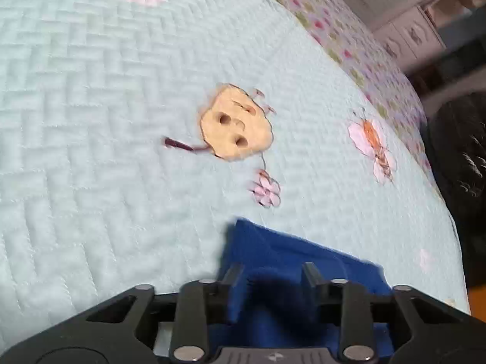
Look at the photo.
Operator: Which object lies further away from the lens, the pink flower located at x=267, y=189 or the pale green quilted bedspread located at x=78, y=96? Answer in a sentence.
Robot: That's the pink flower.
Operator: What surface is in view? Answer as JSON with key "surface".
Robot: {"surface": "pale quilted bedspread"}
Operator: I'd like to know the distance between the pink flower located at x=267, y=189 and the pale green quilted bedspread located at x=78, y=96. Answer in a sentence.
Robot: My estimate is 17.6 cm.
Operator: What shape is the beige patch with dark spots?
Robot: It is roughly rounded, with an uneven outline.
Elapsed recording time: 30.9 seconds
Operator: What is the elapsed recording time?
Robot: 30.9 seconds
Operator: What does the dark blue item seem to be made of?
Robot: Fabric
